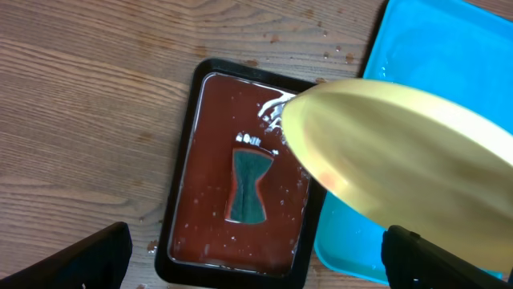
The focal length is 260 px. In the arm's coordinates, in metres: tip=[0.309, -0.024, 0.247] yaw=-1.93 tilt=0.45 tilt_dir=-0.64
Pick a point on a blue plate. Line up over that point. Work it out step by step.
Blue plate: at (442, 53)
Where the gripper would land: (231, 166)
Error right in the picture ≈ 0.307 m
Error up in the picture ≈ 0.167 m
Picture right, in the arm's axes = (cos(yaw), sin(yaw)) = (cos(-1.93), sin(-1.93)) = (-0.352, -0.936)
Picture up, in the arm's axes = (-sin(yaw), cos(yaw)) = (0.936, -0.352)
Move = error right * picture right + error up * picture up = 0.307 * (-0.352, -0.936) + 0.167 * (0.936, -0.352) = (0.048, -0.346) m
New position = tip + move = (0.309, -0.024) + (0.048, -0.346) = (0.357, -0.370) m
Distance to move = sqrt(0.048^2 + (-0.346)^2) = 0.349 m
Already lined up (within 0.02 m)? 0.349 >= 0.02, so no
